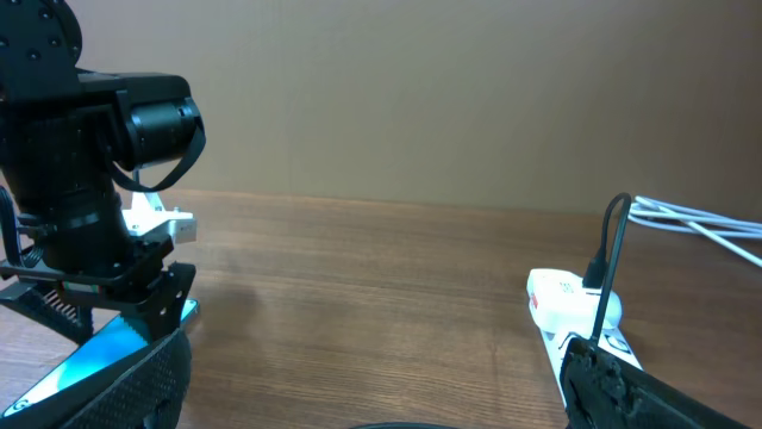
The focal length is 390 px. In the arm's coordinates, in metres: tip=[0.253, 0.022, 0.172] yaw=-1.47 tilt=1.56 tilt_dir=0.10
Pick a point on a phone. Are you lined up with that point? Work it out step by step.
Phone: pixel (117, 341)
Spot straight below the gripper: below the image
Offset right in the image ≈ -0.213 m
Offset up in the image ≈ 0.168 m
Image right, in the arm's axes = (cos(yaw), sin(yaw)) = (cos(-1.47), sin(-1.47)) = (0.101, -0.995)
Image up, in the arm's axes = (-sin(yaw), cos(yaw)) = (0.995, 0.101)
Move = offset right × image right + offset up × image up = -0.213 × (0.101, -0.995) + 0.168 × (0.995, 0.101) = (0.146, 0.229) m
New position = tip + move = (0.253, 0.022) + (0.146, 0.229) = (0.399, 0.251) m
Distance to move = √(0.146² + 0.229²) = 0.272 m
Lined up (within 0.02 m)? 0.272 ≥ 0.02, so no
